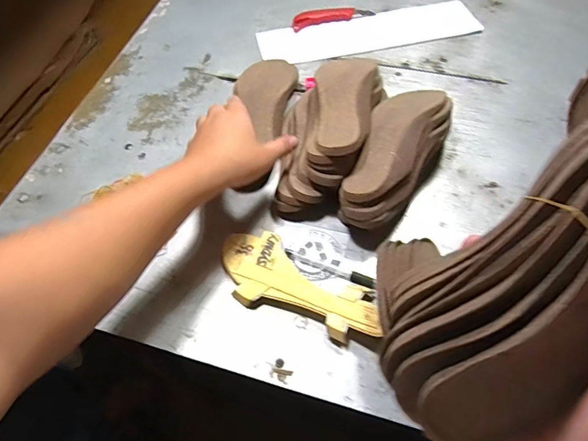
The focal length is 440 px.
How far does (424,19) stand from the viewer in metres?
0.812

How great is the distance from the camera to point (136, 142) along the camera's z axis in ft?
2.175

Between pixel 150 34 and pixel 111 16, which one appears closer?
pixel 150 34

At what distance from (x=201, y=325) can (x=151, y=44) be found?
1.854 ft

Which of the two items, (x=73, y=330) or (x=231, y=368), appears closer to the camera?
(x=73, y=330)

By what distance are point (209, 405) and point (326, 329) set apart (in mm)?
516

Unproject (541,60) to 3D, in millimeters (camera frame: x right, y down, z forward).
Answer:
(412, -268, 740)

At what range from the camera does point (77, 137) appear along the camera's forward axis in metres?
0.676

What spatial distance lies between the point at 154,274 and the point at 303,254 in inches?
7.41

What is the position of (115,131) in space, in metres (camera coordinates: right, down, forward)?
(-0.284, -0.142, 0.678)

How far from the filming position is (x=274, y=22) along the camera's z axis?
82.3 cm

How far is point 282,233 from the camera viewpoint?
571 mm

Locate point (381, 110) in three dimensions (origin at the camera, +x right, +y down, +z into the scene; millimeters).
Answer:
(122, -154, 614)

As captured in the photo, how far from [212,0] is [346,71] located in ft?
1.421

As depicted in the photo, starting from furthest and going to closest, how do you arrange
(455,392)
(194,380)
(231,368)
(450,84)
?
(194,380)
(450,84)
(231,368)
(455,392)

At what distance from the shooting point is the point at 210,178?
0.450 meters

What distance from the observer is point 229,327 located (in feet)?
1.678

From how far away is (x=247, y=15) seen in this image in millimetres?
835

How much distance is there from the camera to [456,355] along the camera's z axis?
227 mm

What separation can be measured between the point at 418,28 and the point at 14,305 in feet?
2.556

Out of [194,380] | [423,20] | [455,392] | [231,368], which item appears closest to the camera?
[455,392]

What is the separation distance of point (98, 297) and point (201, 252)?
20.9 centimetres
